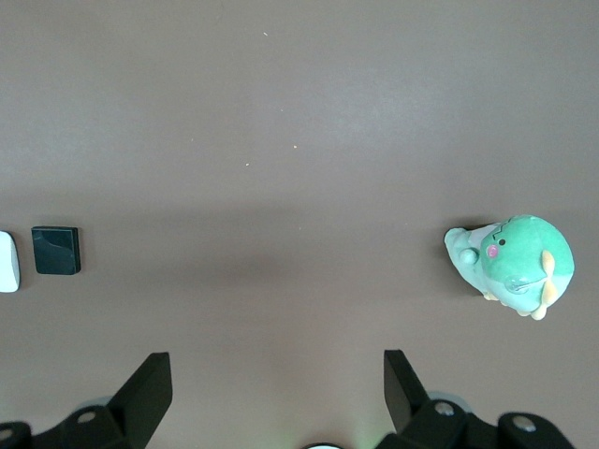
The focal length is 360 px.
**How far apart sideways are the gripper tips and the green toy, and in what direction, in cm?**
27.6 cm right

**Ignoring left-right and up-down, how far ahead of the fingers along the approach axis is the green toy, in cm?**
27.3 cm

